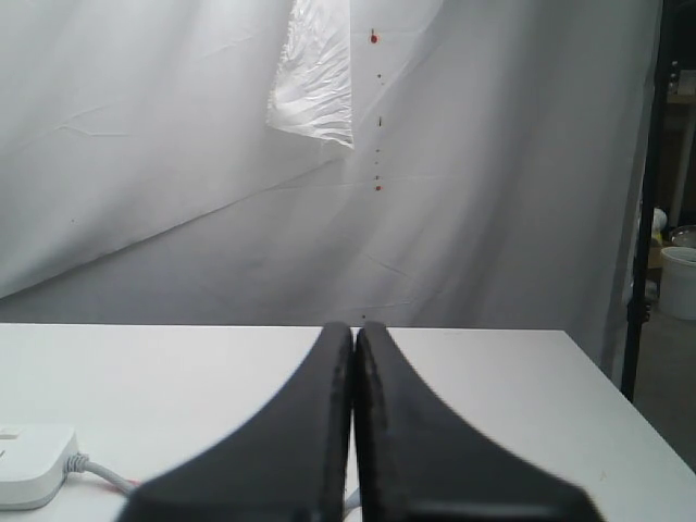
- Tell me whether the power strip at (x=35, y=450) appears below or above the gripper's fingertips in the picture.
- below
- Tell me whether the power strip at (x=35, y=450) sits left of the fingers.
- yes
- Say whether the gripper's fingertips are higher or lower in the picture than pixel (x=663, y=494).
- higher
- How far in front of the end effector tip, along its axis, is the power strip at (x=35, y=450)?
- 22.9 cm
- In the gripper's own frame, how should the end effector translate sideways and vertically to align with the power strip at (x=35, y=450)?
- left by 23.5 cm; down by 21.9 cm
